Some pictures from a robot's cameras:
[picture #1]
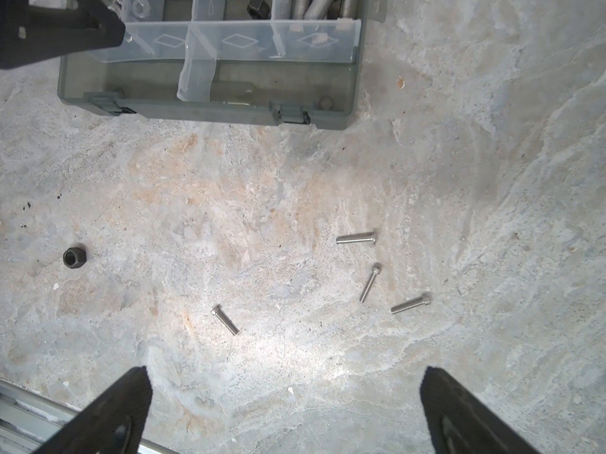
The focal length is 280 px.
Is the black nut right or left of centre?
left
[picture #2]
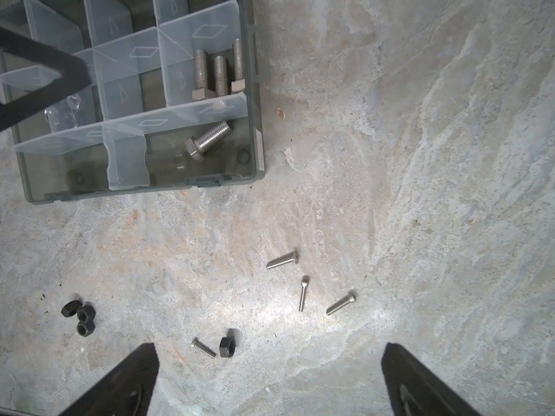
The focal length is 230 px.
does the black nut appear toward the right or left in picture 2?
left
